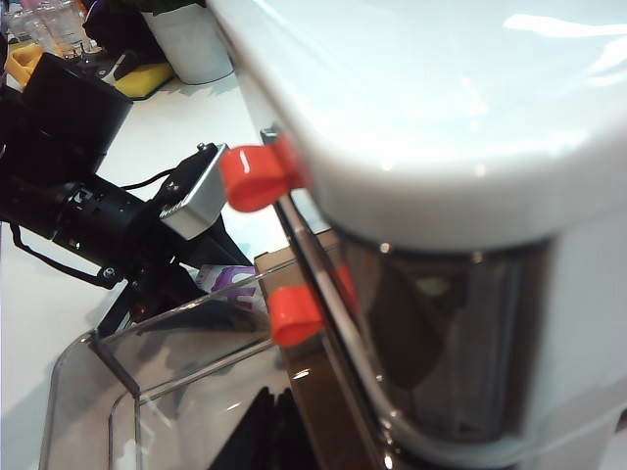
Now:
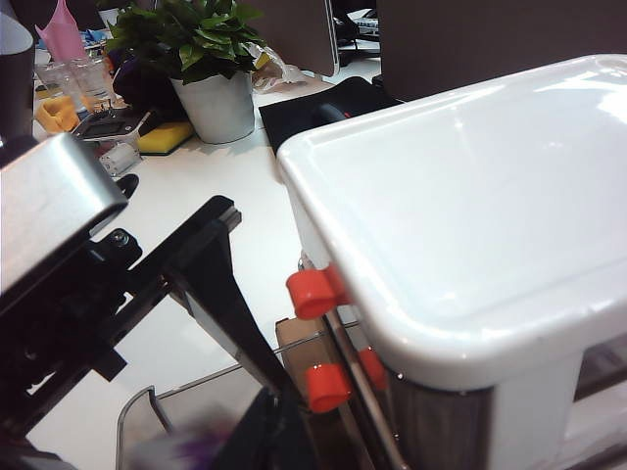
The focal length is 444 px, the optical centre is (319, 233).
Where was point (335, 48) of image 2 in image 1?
out of view
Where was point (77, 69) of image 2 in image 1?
[46, 13]
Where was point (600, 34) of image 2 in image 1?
out of view
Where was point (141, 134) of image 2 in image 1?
[117, 78]
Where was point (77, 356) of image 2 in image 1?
moved
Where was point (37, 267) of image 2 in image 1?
moved
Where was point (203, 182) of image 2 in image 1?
[184, 124]
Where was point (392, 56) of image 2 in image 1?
out of view
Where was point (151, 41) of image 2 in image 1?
out of view
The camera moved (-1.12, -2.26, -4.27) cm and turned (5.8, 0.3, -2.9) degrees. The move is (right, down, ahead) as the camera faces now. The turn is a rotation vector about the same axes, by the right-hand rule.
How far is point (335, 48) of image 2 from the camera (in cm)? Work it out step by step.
Same point in image 1: out of view, so can't triangulate
Depth by eye: about 107.1 cm
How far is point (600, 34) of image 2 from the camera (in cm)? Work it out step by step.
Same point in image 1: out of view, so can't triangulate
Depth by eye: about 50.4 cm
